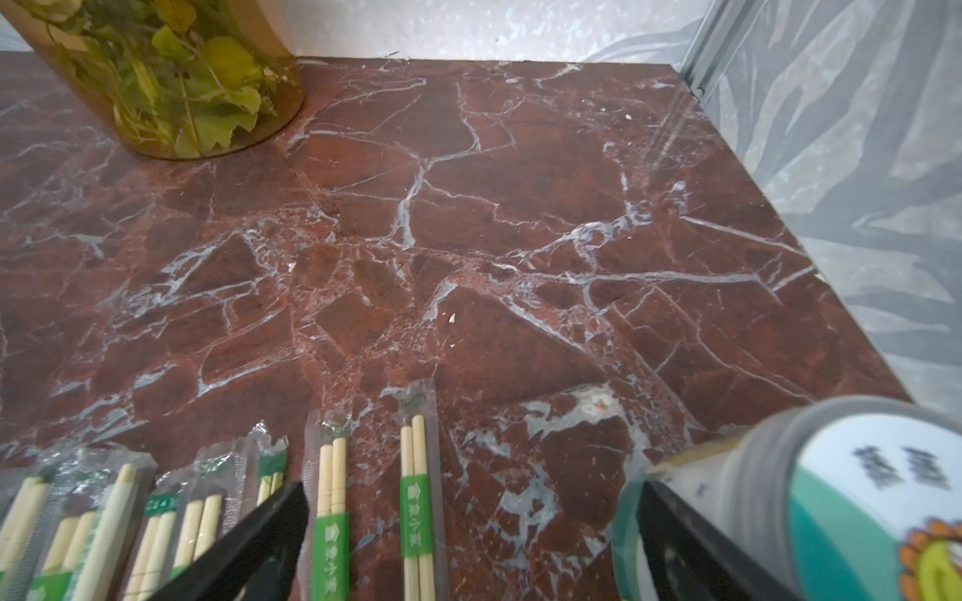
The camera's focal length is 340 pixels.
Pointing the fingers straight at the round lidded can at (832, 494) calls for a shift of 8.0cm right and 1.9cm up.
